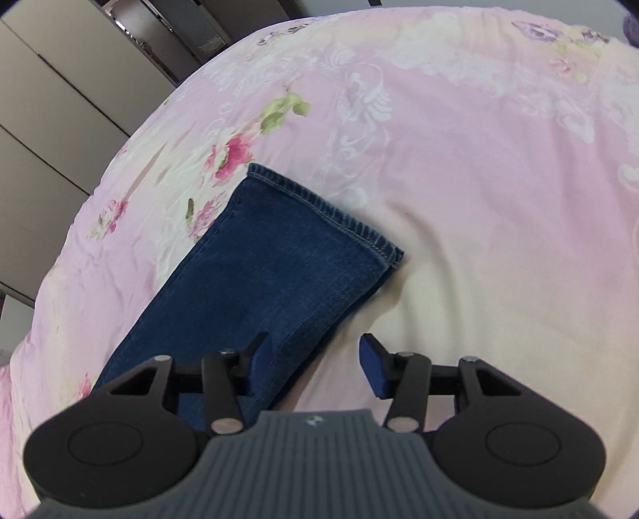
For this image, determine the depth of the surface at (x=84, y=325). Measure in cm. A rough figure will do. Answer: 36 cm
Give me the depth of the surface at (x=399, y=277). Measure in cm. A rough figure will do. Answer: 18 cm
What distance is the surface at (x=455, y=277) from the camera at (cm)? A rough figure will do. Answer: 16 cm
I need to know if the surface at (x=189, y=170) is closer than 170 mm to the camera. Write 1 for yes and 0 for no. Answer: 0
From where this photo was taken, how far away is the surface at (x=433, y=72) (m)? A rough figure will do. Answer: 0.26 m
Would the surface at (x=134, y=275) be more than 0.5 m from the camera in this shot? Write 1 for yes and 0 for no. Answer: 0
